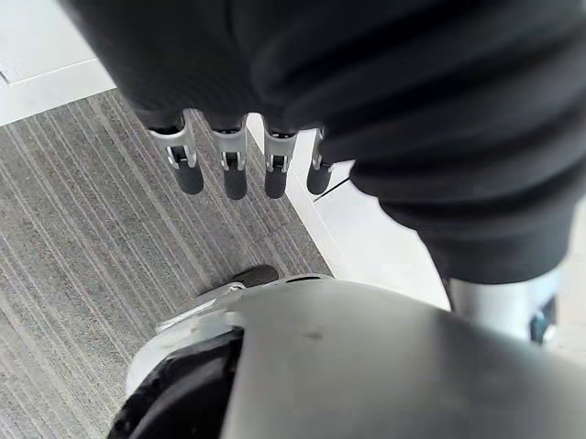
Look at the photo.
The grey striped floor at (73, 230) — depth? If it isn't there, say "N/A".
around 487 millimetres
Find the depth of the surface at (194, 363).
around 75 millimetres
